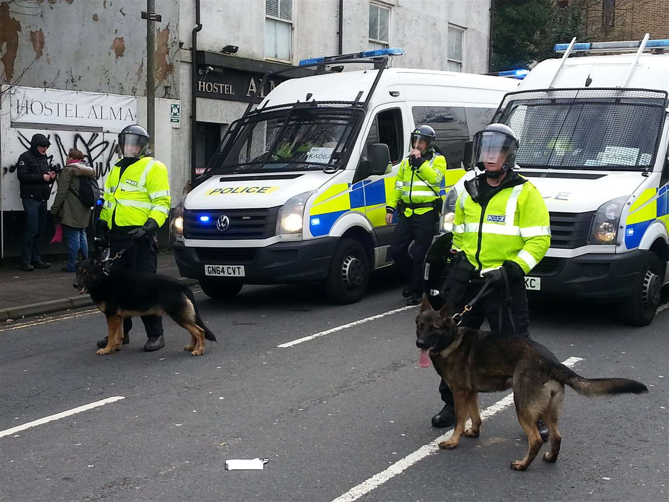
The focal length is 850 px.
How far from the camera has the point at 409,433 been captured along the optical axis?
558cm

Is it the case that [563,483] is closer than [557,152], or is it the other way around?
[563,483]

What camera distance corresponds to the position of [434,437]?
551 cm

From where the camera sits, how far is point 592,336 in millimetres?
8320

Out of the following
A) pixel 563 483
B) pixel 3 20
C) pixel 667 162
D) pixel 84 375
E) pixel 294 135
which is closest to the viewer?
pixel 563 483

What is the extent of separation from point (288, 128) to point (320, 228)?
5.61 ft

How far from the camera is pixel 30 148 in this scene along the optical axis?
13008mm

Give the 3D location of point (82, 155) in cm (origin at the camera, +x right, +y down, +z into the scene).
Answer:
(-383, -145, 1296)

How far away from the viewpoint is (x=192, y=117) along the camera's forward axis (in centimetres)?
1670

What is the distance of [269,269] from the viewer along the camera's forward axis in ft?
30.7

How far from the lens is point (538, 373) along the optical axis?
4812mm

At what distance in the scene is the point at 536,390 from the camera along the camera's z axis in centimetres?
479

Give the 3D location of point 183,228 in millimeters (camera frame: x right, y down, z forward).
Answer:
(-1755, -262, 9922)

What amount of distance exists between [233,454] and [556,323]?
15.6ft

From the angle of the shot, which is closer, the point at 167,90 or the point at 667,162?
the point at 667,162

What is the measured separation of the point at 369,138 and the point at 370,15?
1152 cm

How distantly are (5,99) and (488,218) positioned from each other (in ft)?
33.2

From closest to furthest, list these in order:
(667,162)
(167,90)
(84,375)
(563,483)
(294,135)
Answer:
1. (563,483)
2. (84,375)
3. (667,162)
4. (294,135)
5. (167,90)

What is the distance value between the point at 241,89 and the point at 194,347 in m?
10.7

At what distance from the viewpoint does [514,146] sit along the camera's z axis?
212 inches

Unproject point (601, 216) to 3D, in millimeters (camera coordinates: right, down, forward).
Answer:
(2547, -330, 8133)

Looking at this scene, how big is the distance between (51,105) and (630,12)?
2618 cm

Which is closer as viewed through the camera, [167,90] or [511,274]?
[511,274]
